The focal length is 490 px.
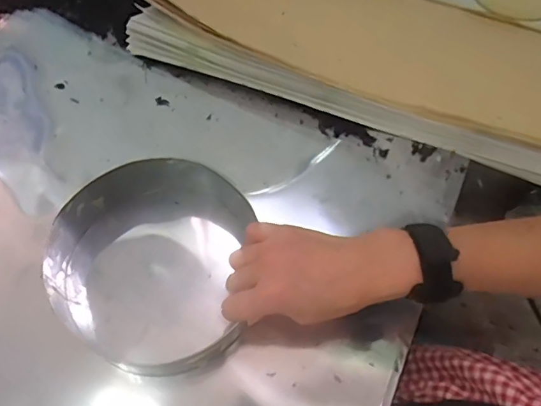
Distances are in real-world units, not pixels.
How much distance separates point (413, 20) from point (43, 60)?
0.464 m

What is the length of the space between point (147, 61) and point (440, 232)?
1.278 ft

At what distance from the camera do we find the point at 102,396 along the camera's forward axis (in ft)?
1.336

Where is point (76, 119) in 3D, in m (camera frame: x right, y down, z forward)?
(-0.215, -0.093, 0.526)

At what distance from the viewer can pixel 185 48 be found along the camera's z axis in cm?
54.2

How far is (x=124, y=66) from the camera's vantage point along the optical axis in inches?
22.17

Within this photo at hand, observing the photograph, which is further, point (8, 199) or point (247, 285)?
point (8, 199)

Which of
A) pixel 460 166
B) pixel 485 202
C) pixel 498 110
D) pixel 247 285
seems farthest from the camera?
pixel 485 202

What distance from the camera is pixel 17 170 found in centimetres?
48.8

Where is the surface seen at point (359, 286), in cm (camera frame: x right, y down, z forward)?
(6.3, 6.0, 35.4)

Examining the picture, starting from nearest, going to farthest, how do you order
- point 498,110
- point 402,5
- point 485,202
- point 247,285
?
point 247,285 < point 402,5 < point 498,110 < point 485,202

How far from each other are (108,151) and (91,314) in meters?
0.175

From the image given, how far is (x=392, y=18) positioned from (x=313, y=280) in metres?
0.438

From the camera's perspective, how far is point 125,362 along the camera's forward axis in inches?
16.51

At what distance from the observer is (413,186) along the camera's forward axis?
519 mm

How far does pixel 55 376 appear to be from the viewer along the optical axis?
0.406 m

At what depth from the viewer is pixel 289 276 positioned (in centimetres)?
35.8

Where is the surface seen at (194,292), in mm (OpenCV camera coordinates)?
(-70, 82, 444)

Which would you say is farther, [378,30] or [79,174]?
[378,30]

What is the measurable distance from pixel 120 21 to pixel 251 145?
9.65 inches

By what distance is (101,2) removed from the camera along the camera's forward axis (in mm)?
625

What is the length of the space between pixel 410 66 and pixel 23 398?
0.615 metres

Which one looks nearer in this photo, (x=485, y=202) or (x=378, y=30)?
(x=378, y=30)
